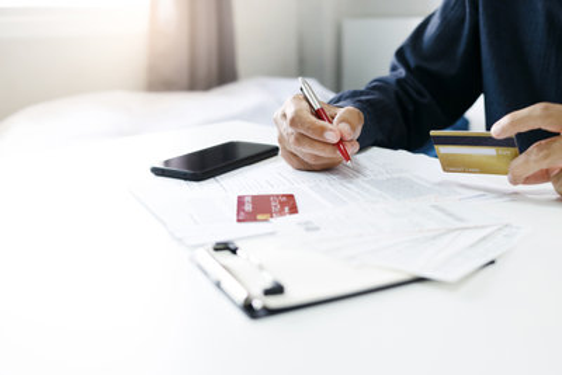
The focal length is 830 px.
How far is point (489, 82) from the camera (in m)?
1.127
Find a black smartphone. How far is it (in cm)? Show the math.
Position in the image: (214, 160)
Edge pixels: (152, 172), (277, 148)
Apparent size = √((277 - 152)² + (172 - 148)²) = 127 px
Real size ≈ 14.3 cm
Distance = focal length · real size / apparent size = 830 · 14.3 / 127 = 93.5 cm
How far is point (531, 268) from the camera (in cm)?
67.1
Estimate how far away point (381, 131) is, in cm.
101.8
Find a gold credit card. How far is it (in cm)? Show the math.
Position in the image: (474, 152)
Edge pixels: (434, 146), (516, 156)
Apparent size = √((516 - 434)² + (156 - 146)²) = 83 px
Real size ≈ 8.2 cm
Distance = focal length · real size / apparent size = 830 · 8.2 / 83 = 82.0 cm
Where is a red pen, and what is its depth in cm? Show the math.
Position in the image: (321, 114)
Edge pixels: (299, 77), (350, 162)
Apparent size = √((350 - 299)² + (162 - 77)²) = 99 px
Real size ≈ 11.0 cm
Distance = focal length · real size / apparent size = 830 · 11.0 / 99 = 92.2 cm
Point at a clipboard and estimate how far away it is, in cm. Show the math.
Position in the image: (288, 275)
Edge pixels: (193, 259), (423, 278)
Apparent size = √((423 - 193)² + (278 - 259)²) = 231 px
Real size ≈ 18.3 cm
Distance = focal length · real size / apparent size = 830 · 18.3 / 231 = 65.8 cm
